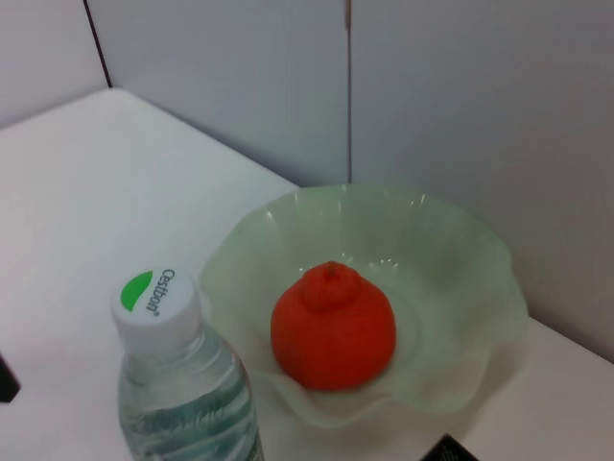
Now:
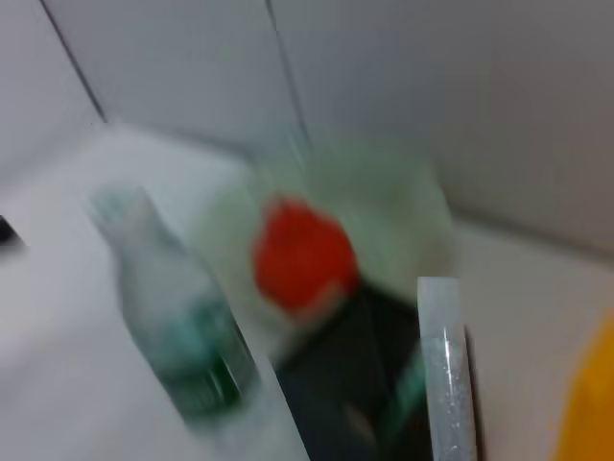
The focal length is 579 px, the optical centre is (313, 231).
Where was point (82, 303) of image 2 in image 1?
[68, 353]
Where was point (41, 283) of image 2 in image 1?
[22, 313]
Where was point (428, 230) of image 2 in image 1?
[493, 353]
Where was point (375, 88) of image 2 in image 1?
[458, 168]
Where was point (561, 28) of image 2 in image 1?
out of view
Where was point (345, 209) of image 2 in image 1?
[395, 299]
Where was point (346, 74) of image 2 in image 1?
[426, 143]
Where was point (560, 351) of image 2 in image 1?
out of view
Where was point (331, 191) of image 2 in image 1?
[379, 270]
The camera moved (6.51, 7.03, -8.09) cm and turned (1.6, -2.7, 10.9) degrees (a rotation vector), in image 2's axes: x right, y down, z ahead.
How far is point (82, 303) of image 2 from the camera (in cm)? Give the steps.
Same point in image 1: (68, 353)
Lens distortion: small
Corrected for the turn = (68, 353) rotated by (-1.6, 2.7, -10.9) degrees = (126, 409)
Shift in y = 409 - 303 = 106 px
Pixels from centre = 409 - 231 = 178 px
Depth = (focal length * move down - pixels from centre * move ahead) / shift = (579 * 7.03 - 178 * (-8.09)) / 106 = (4070.37 - (-1440.02)) / 106 = 5510.39 / 106 = 52.0 cm
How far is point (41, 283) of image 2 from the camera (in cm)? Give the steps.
Same point in image 1: (22, 313)
Lens distortion: small
Corrected for the turn = (22, 313) rotated by (-1.6, 2.7, -10.9) degrees = (75, 378)
Shift in y = 378 - 283 = 95 px
Pixels from centre = 378 - 231 = 147 px
Depth = (focal length * move down - pixels from centre * move ahead) / shift = (579 * 7.03 - 147 * (-8.09)) / 95 = (4070.37 - (-1189.23)) / 95 = 5259.6 / 95 = 55.4 cm
